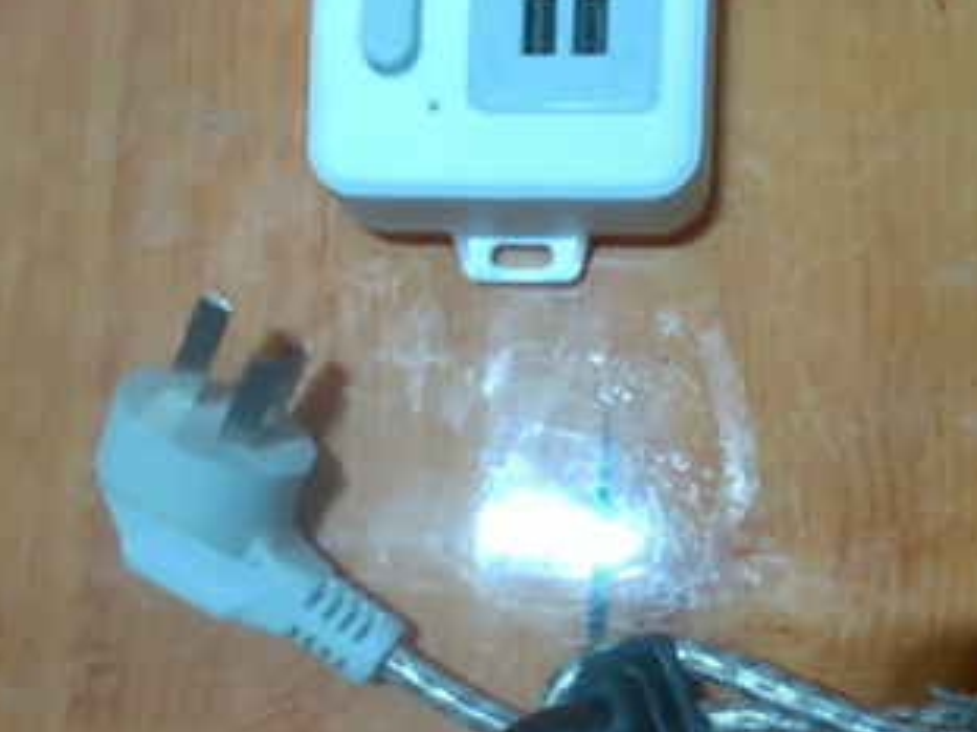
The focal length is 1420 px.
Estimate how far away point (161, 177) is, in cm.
28.5
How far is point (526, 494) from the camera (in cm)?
27.7
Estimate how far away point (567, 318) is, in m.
0.28
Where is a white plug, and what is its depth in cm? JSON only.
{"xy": [202, 460], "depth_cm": 24.9}
